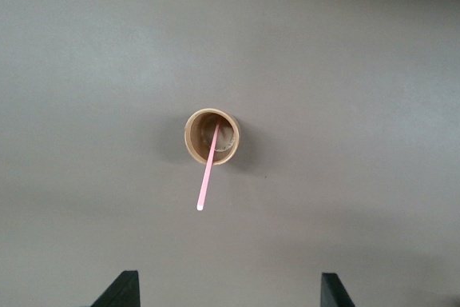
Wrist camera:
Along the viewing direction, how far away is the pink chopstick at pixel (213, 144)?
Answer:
about 19.3 inches
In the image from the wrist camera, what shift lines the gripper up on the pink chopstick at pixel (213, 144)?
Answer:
left by 1.9 inches, up by 2.3 inches
